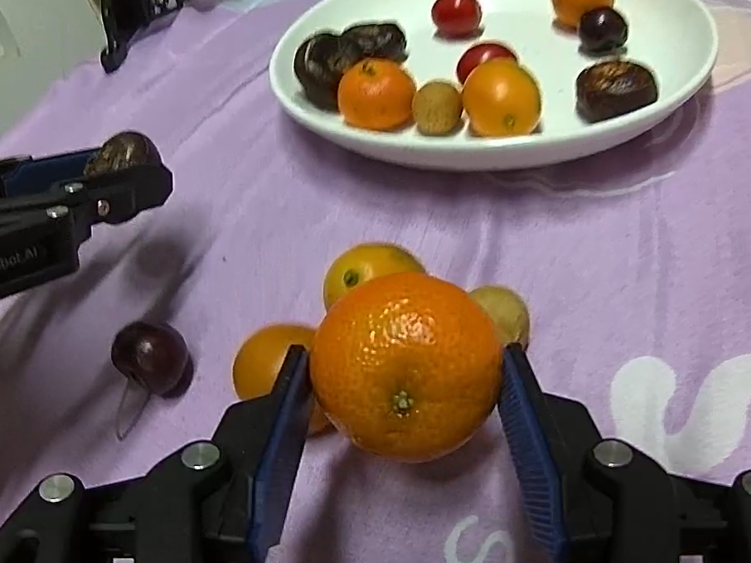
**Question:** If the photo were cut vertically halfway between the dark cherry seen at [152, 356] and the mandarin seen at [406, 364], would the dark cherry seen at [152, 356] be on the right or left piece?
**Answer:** Left.

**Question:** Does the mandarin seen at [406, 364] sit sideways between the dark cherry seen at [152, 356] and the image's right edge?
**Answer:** Yes.

